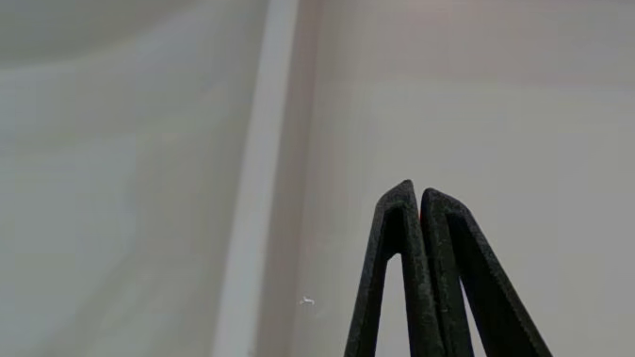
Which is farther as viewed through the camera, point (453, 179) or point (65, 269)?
point (65, 269)

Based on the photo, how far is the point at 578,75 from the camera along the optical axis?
0.346 metres

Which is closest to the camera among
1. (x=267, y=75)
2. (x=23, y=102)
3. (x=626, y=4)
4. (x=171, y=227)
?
(x=267, y=75)

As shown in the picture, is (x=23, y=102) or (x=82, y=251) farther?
(x=23, y=102)

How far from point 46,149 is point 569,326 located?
33.7cm

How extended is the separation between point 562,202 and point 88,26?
1.090ft

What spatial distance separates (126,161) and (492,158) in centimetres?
22.0

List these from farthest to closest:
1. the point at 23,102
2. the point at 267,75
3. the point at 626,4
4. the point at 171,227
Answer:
1. the point at 23,102
2. the point at 626,4
3. the point at 171,227
4. the point at 267,75

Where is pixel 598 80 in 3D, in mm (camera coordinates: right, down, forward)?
(163, -57, 343)

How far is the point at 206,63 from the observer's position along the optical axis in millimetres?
389

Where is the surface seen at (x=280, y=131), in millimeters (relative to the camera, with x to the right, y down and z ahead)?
(-16, -20, 278)

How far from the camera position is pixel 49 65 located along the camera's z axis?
1.483 feet

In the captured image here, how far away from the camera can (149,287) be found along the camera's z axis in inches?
12.66

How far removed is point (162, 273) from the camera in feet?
1.055

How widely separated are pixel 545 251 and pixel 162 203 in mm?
208

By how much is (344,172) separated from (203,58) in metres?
0.134

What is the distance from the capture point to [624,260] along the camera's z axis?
277 millimetres

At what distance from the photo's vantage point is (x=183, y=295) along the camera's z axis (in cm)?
30.9

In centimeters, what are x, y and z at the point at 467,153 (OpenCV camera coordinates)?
(8.0, -1.3, 32.1)

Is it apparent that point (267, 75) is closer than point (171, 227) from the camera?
Yes

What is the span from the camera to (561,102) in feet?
1.101

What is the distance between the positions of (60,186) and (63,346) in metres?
0.109

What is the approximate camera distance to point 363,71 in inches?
14.16
